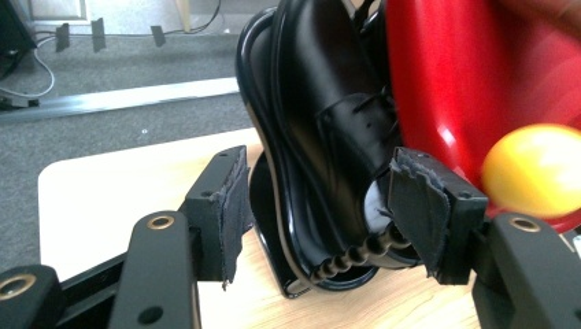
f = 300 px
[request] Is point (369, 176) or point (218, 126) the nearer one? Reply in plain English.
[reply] point (369, 176)
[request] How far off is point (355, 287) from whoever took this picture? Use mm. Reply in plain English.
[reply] Somewhere near 309 millimetres.
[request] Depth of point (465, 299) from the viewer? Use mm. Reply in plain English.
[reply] Point (465, 299) sits about 447 millimetres away.
